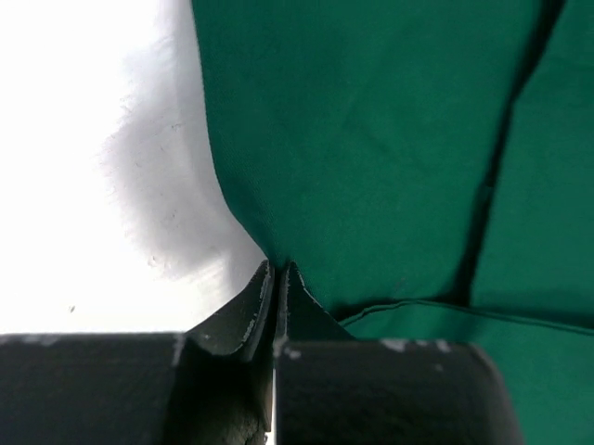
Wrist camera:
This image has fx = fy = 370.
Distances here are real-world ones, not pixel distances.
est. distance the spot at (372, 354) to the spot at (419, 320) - 209 mm
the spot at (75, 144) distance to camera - 145 mm
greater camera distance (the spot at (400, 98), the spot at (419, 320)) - the spot at (419, 320)
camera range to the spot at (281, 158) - 177 mm
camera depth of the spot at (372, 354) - 32 mm
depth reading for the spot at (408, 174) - 203 mm
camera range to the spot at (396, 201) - 205 mm
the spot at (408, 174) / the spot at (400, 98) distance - 42 mm
